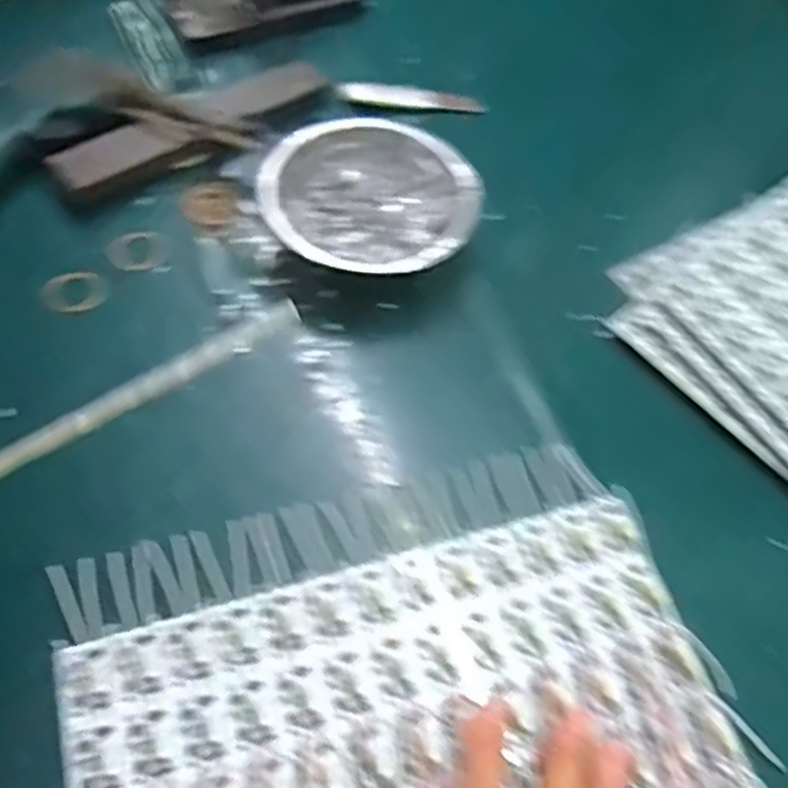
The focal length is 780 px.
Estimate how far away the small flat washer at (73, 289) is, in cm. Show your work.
Opposite edges: (40, 297), (107, 288)
Physical size ≈ 4.1 cm
Size in the image = √((107 - 40)² + (297 - 288)²) = 68 px
Depth = focal length × physical size / size in the image = 780 × 4.1 / 68 = 47.0 cm
